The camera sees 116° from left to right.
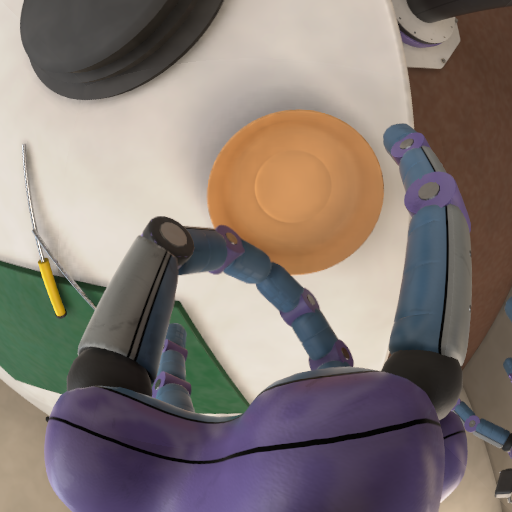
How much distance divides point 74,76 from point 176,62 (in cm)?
11.9

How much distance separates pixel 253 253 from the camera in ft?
0.457

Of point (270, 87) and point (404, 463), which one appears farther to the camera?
point (270, 87)

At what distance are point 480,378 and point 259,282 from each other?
10.699 ft

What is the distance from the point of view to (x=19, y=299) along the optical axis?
403 millimetres

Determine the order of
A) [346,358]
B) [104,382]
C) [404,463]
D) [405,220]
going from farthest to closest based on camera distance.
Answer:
[405,220] > [346,358] > [104,382] > [404,463]

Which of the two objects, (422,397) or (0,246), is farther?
(0,246)

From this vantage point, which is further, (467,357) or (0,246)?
(467,357)

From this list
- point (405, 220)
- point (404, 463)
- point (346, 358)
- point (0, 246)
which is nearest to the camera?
point (404, 463)

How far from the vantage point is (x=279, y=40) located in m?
0.191

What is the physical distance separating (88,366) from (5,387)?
3157 millimetres

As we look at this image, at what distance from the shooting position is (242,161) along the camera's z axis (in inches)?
10.10

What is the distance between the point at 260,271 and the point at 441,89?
1.222 meters

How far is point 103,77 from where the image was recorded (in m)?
0.184

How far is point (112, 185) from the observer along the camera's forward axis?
0.284 m

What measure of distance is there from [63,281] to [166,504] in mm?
481

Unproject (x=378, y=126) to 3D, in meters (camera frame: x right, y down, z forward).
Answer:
(0.141, -0.149, 0.240)

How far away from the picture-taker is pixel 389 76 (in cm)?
20.3

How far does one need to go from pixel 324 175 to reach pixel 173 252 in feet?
0.757

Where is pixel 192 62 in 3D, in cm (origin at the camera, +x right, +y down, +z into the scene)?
(-6.7, -20.4, 20.5)

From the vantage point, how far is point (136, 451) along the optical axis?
32mm

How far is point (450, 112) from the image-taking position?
2.494ft

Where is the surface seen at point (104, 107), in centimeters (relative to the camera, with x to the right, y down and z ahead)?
(-18.1, -17.7, 22.5)
